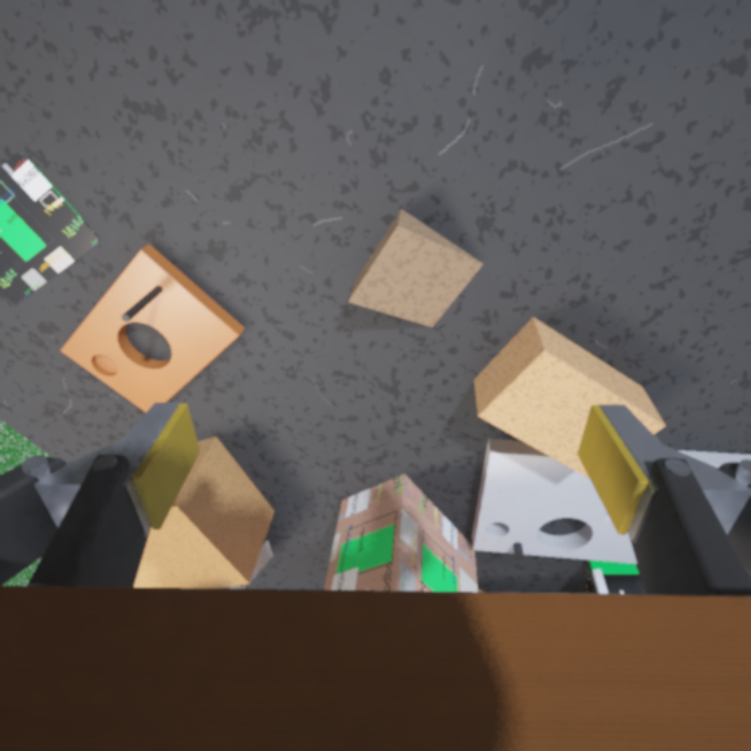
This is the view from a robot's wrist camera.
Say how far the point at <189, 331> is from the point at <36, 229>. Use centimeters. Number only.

10

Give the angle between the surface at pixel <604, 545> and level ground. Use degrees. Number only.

0

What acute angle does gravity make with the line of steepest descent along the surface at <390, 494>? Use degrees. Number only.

0

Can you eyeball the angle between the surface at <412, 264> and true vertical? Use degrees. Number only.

63

